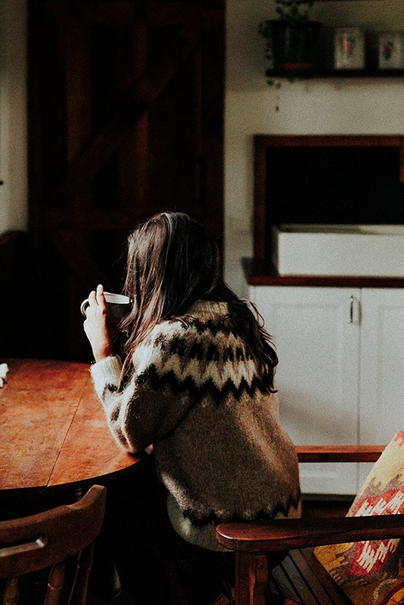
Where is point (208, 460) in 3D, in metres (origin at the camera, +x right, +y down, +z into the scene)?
(0.01, 0.39, 2.26)

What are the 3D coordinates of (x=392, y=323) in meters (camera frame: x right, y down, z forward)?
(0.83, 0.09, 4.06)

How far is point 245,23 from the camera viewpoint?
179 inches

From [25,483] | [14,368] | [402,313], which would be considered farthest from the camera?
[402,313]

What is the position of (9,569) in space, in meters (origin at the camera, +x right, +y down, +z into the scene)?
(-0.35, 0.48, 1.66)

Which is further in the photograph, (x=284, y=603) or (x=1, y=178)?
(x=1, y=178)

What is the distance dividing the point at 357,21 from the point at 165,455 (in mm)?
2980

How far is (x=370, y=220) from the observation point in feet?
15.5

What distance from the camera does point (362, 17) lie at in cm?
455

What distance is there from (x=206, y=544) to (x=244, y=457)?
235mm

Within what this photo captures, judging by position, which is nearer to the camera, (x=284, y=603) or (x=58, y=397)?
(x=284, y=603)

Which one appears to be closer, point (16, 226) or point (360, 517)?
point (360, 517)

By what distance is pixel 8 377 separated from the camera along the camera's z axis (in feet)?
10.00

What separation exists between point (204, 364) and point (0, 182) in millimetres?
2468

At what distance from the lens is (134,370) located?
2.33m

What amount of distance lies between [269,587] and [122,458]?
18.4 inches

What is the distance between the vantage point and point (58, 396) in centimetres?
283

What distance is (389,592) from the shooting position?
7.24 ft

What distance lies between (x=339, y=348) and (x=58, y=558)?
2533mm

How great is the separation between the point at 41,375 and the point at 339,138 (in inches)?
88.1

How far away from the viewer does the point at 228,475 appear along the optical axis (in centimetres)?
226

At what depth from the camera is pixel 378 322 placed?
406 centimetres

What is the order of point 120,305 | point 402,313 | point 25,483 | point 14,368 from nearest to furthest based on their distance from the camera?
1. point 25,483
2. point 120,305
3. point 14,368
4. point 402,313
